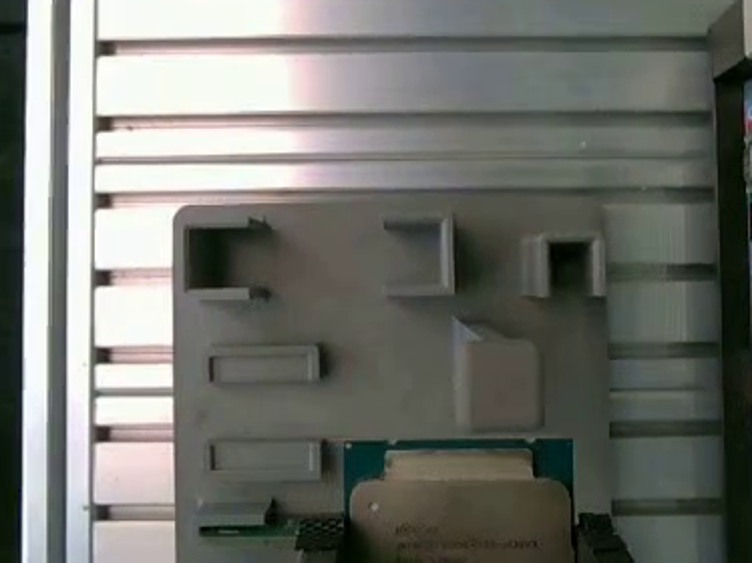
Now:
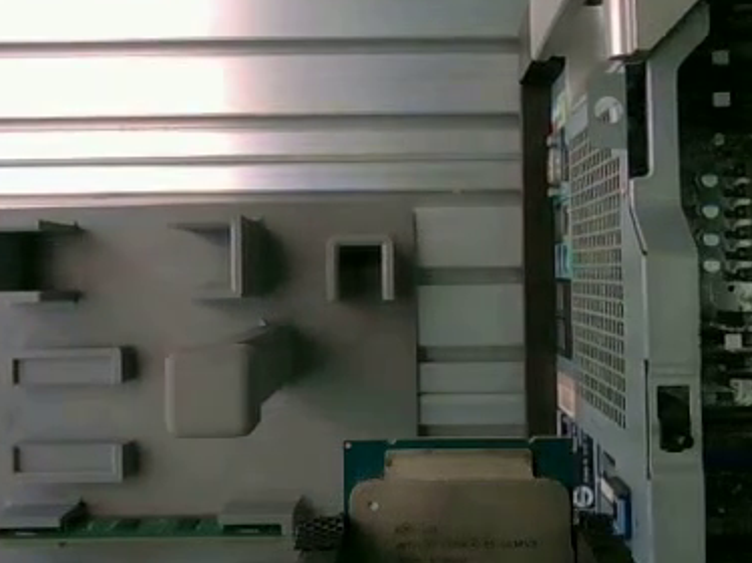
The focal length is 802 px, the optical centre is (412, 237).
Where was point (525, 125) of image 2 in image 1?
[719, 123]
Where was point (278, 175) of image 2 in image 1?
[457, 173]
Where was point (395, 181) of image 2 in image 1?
[582, 179]
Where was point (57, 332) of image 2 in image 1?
[247, 330]
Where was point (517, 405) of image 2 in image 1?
[703, 401]
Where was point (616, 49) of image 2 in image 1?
out of view
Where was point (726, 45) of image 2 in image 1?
out of view
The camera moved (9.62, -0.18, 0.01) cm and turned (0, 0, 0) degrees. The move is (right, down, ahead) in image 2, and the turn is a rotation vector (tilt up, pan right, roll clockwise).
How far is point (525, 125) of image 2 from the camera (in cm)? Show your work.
In image 1: (719, 123)
Lens distortion: small
With the camera's turn undone = (719, 123) rotated by (0, 0, 0) degrees = (719, 123)
Parallax in x = 719 - 525 = 194 px
Pixels from centre = 719 - 412 = 307 px
Depth = (focal length * move right - pixels from centre * move ahead) / parallax = (802 * 9.62 - 307 * 0.01) / 194 = (7715.24 - 3.07) / 194 = 7712.17 / 194 = 39.8 cm
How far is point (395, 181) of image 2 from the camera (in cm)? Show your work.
In image 1: (582, 179)
Lens distortion: small
With the camera's turn undone = (582, 179) rotated by (0, 0, 0) degrees = (582, 179)
Parallax in x = 582 - 395 = 187 px
Pixels from centre = 582 - 412 = 170 px
Depth = (focal length * move right - pixels from centre * move ahead) / parallax = (802 * 9.62 - 170 * 0.01) / 187 = (7715.24 - 1.7) / 187 = 7713.54 / 187 = 41.2 cm
